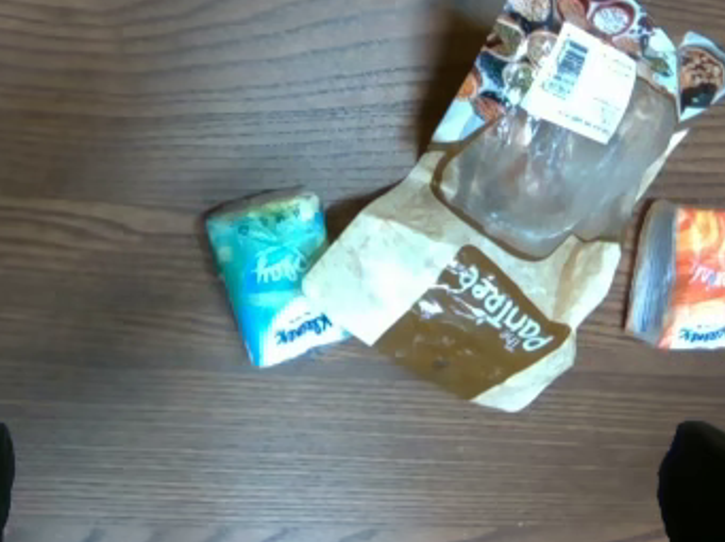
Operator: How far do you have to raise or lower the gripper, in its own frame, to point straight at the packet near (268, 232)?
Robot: Down: 2.9 in
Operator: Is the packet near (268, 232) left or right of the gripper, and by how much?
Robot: Left: 1.1 in
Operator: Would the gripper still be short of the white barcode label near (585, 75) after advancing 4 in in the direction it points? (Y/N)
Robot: Y
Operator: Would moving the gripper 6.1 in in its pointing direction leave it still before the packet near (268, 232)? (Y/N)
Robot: Y
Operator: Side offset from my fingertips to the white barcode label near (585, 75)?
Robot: Right: 4.2 in
